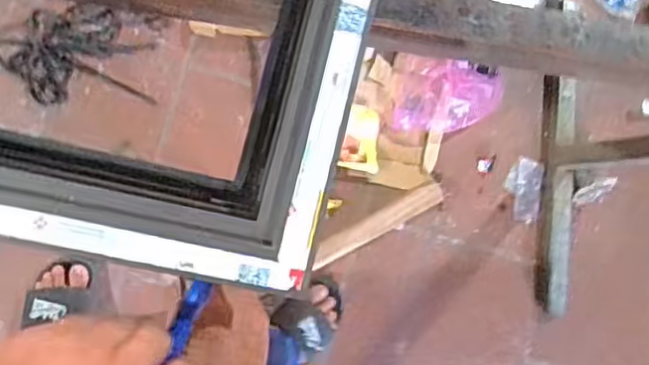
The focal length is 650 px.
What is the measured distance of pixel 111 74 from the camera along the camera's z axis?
4.053ft

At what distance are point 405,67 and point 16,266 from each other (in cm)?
79.0

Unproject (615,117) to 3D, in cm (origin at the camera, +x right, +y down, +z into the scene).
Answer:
(60.2, -13.2, 127.6)

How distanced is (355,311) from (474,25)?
0.91 metres

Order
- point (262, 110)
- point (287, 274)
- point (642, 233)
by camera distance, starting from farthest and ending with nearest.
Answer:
point (642, 233) → point (262, 110) → point (287, 274)

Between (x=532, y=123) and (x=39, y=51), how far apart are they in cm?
94.7

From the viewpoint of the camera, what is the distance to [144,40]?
123.0 centimetres

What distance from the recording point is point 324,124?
380mm

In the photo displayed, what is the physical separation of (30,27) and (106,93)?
0.586 ft

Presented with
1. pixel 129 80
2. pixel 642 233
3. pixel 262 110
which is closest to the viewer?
pixel 262 110

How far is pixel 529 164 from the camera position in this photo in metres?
1.28

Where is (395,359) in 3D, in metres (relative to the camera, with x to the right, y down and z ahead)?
(0.145, 0.347, 1.313)

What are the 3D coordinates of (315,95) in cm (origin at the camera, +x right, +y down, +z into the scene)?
(-0.4, -5.1, 38.1)

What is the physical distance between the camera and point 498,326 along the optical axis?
1.32m

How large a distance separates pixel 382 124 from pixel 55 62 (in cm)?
61.4

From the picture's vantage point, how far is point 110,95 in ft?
4.05

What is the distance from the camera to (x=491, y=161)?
50.62 inches

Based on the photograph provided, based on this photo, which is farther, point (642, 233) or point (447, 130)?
point (642, 233)

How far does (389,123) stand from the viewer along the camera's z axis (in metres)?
1.27

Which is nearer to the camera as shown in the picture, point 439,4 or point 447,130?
point 439,4

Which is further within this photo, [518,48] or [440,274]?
[440,274]

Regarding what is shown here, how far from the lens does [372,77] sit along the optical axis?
125.4cm

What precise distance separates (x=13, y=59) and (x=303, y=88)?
1007mm
